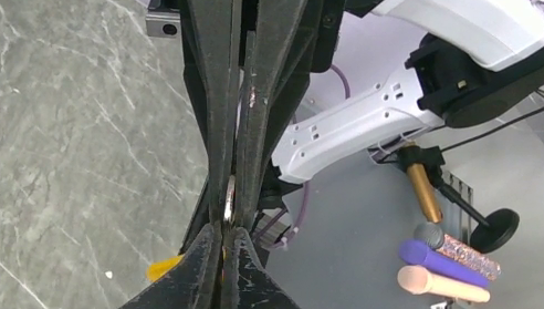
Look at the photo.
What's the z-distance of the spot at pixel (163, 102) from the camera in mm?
725 mm
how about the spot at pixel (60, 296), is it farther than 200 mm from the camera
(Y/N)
Y
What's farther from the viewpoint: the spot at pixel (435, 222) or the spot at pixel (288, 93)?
The spot at pixel (435, 222)
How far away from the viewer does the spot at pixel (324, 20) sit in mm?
184 mm
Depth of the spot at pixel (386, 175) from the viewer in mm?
946 mm
